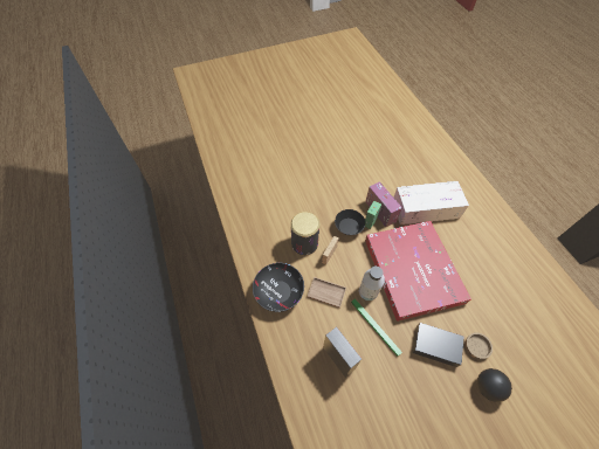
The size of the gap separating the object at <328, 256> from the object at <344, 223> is 3 centimetres.
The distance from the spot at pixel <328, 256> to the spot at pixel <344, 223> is 14 centimetres.
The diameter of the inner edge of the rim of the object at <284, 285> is 13 centimetres.
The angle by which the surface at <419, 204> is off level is 1°.
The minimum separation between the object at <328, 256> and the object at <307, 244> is 3 centimetres.
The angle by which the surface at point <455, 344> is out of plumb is 90°.
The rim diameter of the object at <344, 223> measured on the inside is 8 centimetres.
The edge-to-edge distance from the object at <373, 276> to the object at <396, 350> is 2 centimetres.
